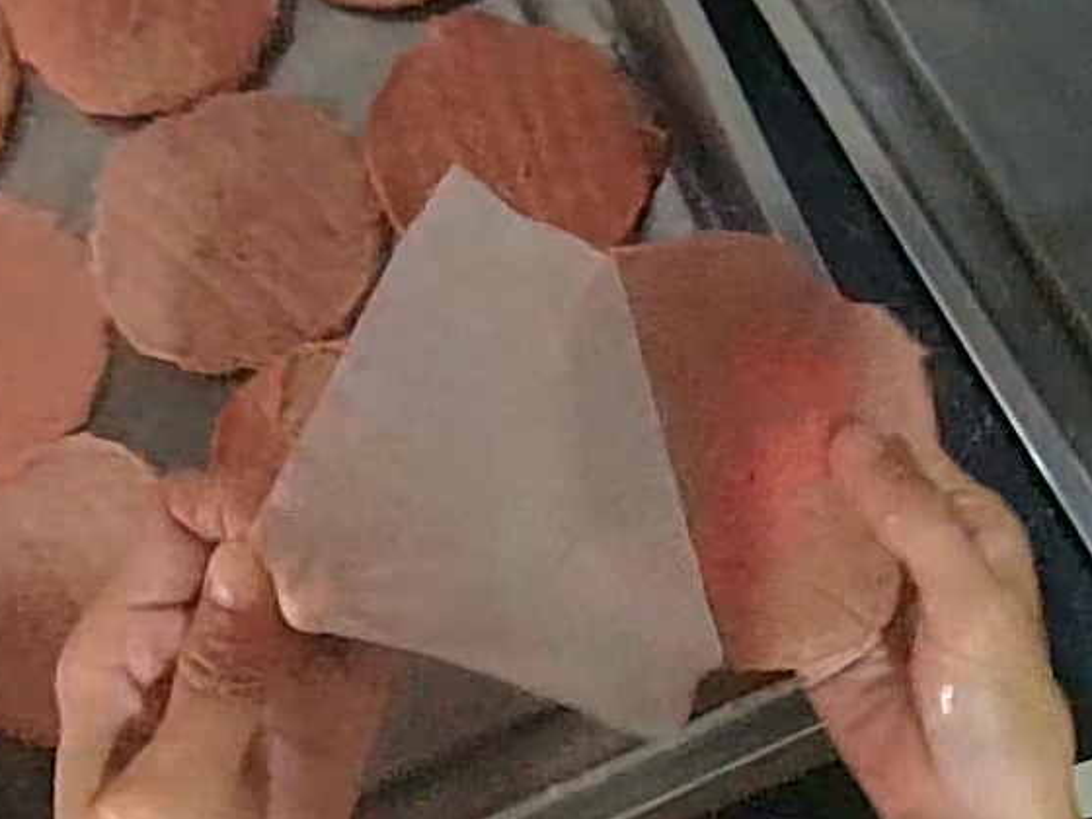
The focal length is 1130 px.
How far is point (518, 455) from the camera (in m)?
0.26
